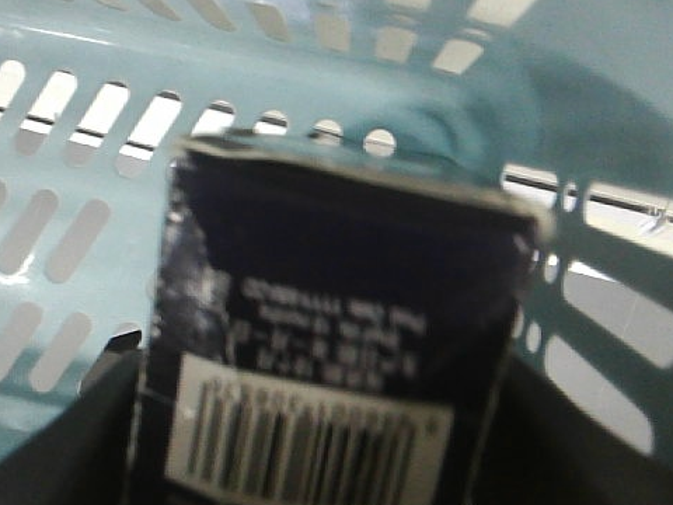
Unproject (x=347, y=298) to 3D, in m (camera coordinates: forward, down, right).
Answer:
(0.081, 0.005, 0.001)

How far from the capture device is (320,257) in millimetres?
80

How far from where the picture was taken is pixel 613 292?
0.135 m

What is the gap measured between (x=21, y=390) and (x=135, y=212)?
7.7cm

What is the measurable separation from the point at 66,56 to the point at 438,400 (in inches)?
7.54

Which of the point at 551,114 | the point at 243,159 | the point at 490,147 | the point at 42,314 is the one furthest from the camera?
the point at 42,314

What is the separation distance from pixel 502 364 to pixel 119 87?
181 millimetres

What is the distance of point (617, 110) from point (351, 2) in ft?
0.198

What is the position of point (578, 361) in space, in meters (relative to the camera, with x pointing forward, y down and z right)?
(0.148, 0.023, 0.050)

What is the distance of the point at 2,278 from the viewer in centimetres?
24.1

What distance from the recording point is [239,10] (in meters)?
0.176

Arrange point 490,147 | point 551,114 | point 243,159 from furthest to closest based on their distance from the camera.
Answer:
point 490,147
point 551,114
point 243,159

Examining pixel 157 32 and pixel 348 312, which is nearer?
pixel 348 312

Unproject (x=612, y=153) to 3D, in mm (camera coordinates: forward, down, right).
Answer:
(142, -20, 56)

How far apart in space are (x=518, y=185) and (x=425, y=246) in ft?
0.450

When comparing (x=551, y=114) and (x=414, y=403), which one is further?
(x=551, y=114)

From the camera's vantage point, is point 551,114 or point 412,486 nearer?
point 412,486

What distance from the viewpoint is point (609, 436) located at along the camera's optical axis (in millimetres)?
91

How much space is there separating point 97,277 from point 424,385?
0.180 m

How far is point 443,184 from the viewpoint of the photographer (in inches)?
3.46

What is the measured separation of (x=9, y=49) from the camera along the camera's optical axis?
22.7 cm

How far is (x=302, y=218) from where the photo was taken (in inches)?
3.13

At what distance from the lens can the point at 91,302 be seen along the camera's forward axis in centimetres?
24.0
